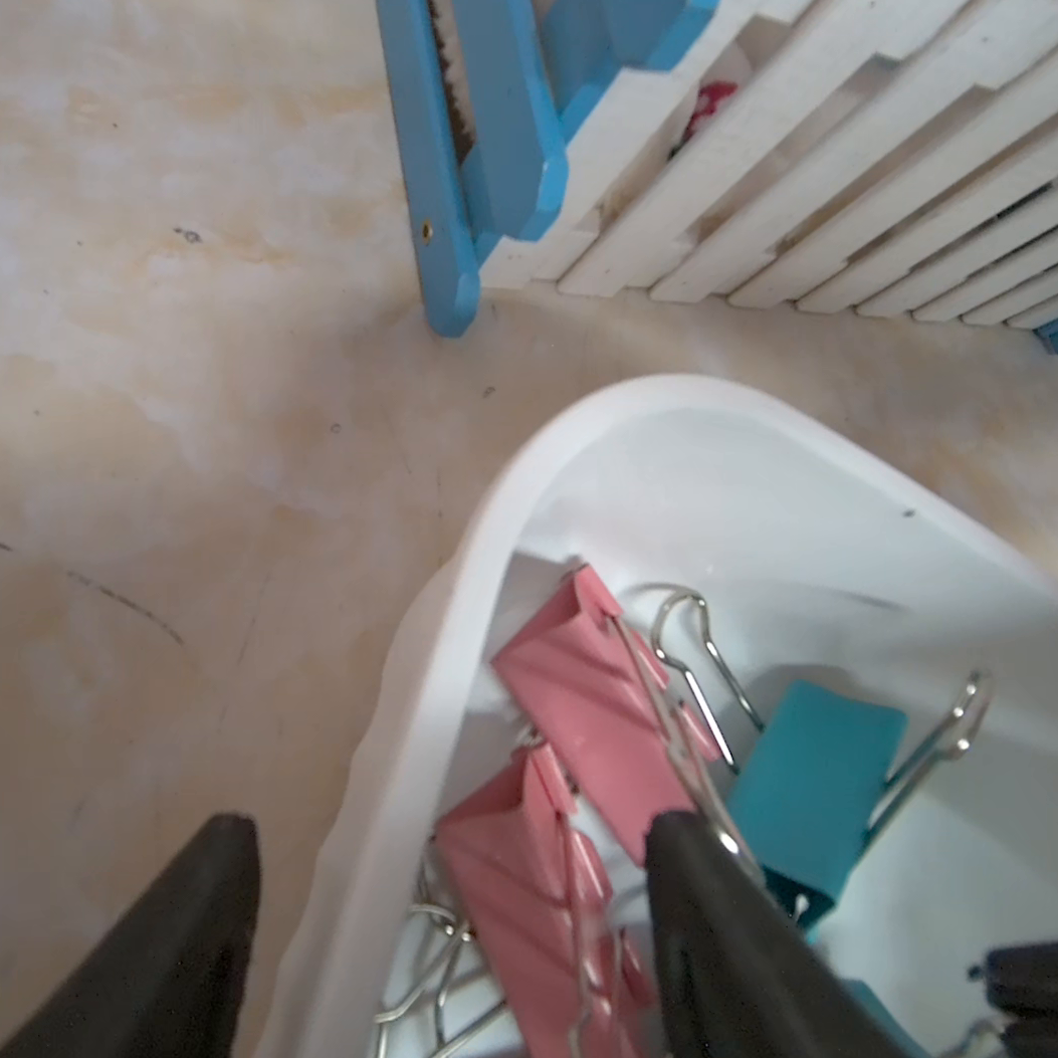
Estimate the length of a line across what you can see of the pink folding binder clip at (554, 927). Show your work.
Physical span ≈ 2.4 cm
Edges: (486, 957), (607, 905)
Span in the image = √((607 − 486)² + (957 − 905)²) = 132 px
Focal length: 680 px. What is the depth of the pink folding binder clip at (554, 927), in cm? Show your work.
Depth = focal length × physical span ÷ span in the image = 680 × 2.4 ÷ 132 = 12.4 cm
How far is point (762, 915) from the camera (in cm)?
7.3
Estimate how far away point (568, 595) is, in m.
0.145
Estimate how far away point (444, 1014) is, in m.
0.123
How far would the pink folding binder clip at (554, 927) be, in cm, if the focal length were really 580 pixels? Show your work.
Depth = focal length × physical span ÷ span in the image = 580 × 2.4 ÷ 132 = 10.5 cm
